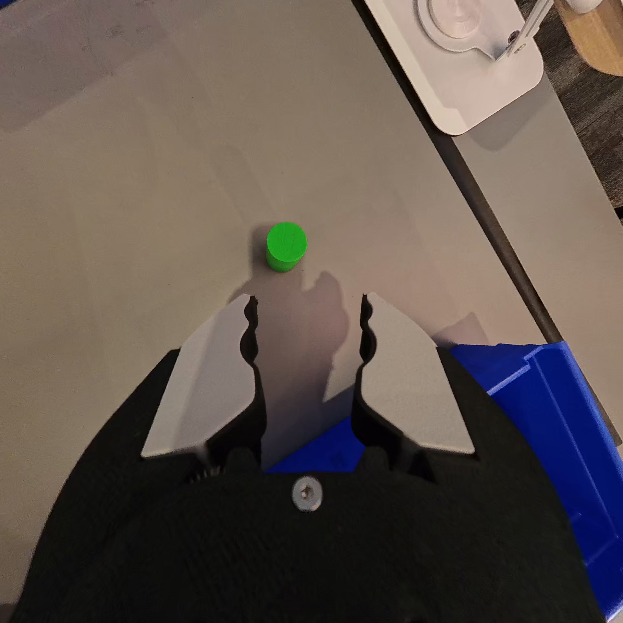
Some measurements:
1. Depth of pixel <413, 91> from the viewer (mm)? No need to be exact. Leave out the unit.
285
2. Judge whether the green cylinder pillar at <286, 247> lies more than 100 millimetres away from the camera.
Yes.
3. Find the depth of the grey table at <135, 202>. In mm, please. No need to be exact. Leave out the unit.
235
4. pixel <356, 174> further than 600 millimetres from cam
No.
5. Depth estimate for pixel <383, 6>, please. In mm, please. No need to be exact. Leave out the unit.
271
